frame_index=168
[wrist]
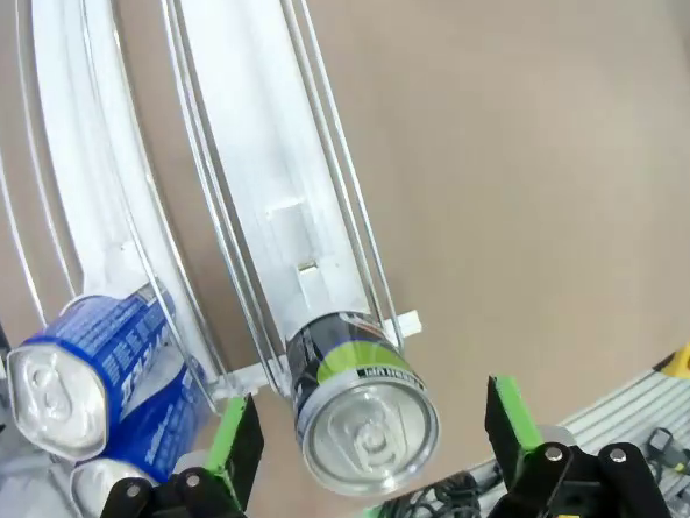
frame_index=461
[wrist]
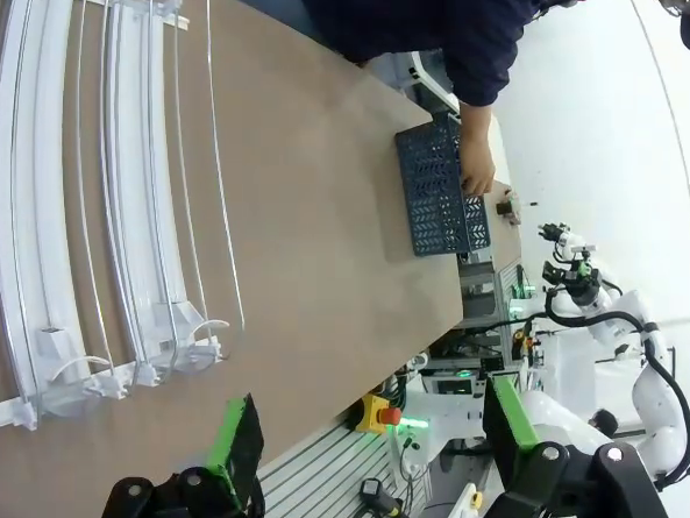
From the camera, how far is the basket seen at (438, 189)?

85.6 centimeters

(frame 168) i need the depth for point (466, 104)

28.5 centimeters

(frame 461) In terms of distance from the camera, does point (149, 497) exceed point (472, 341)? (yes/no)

no

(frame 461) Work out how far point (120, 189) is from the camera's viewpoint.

33.5 centimeters

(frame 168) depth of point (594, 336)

33.8 centimeters

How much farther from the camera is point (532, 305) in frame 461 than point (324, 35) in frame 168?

263.0 centimeters

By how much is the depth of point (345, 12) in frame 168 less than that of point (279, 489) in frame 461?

37.8 centimeters

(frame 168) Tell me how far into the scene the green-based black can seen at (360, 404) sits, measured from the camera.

14.5 centimeters

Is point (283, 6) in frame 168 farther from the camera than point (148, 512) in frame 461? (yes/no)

yes

